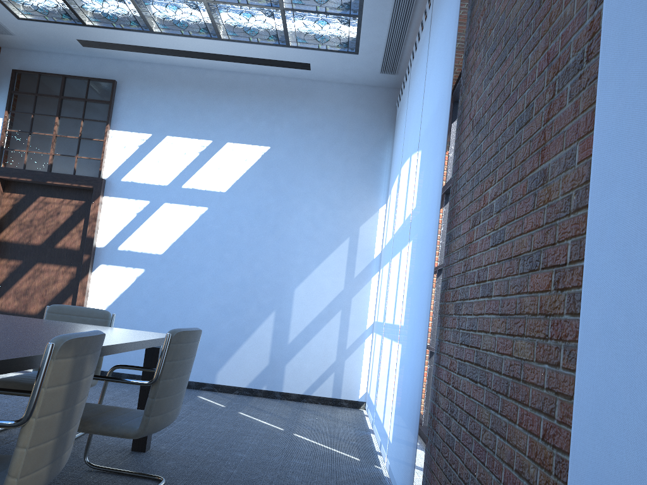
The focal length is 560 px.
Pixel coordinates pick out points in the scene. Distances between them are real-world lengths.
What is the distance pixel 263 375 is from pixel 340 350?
98 cm

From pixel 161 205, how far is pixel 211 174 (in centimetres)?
74

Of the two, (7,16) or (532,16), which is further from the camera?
(7,16)

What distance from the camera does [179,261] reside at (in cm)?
691

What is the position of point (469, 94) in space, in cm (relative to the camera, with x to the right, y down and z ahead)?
(77, -90, 295)

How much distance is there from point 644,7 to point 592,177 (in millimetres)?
327

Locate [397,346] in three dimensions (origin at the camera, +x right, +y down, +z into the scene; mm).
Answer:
(556, 616, 4228)

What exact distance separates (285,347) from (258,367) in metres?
0.41

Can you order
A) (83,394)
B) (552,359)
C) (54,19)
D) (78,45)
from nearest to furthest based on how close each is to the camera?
(552,359) → (83,394) → (54,19) → (78,45)

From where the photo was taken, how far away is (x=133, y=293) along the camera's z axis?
689 centimetres

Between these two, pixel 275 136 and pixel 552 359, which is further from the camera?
pixel 275 136

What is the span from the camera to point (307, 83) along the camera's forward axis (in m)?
7.09

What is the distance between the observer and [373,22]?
18.2ft

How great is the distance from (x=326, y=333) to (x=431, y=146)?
3629 mm

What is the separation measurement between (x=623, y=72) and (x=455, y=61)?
456cm

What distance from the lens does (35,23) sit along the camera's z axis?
21.0 ft

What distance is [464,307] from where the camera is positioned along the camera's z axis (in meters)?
2.53

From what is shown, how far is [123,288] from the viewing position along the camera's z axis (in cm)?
689

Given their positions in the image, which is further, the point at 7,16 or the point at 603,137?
the point at 7,16

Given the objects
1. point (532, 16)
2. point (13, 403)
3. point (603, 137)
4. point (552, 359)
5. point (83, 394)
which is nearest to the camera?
point (603, 137)

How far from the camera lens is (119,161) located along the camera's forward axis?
7.04 meters

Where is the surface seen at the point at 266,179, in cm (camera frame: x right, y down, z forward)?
(-71, -107, 699)

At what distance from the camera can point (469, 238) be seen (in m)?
2.59
